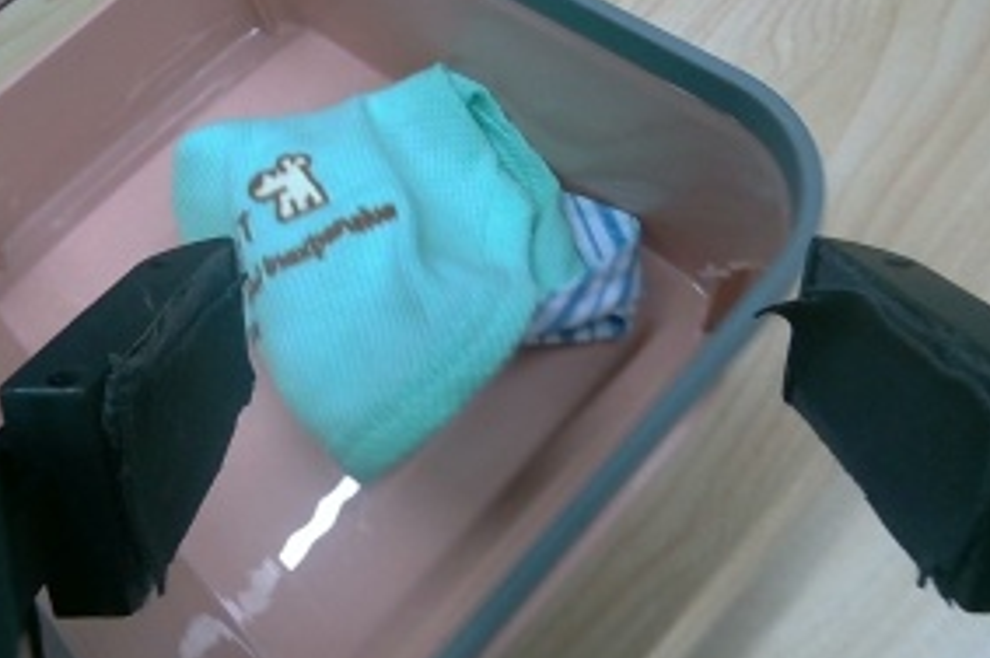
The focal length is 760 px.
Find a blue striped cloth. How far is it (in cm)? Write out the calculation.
Position in the image: (592, 278)
Opposite edges: (575, 344), (613, 209)
Apparent size = sqrt((613 - 575)**2 + (344 - 209)**2) = 140 px
True size ~ 4.3 cm
Distance from the camera = focal length * true size / apparent size = 760 * 4.3 / 140 = 23.3 cm
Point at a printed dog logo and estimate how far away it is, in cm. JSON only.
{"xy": [288, 190], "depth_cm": 22.5}
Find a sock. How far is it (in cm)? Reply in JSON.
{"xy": [397, 278], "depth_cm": 20.5}
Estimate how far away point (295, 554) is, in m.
0.23
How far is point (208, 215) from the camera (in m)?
0.24
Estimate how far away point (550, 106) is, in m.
0.24
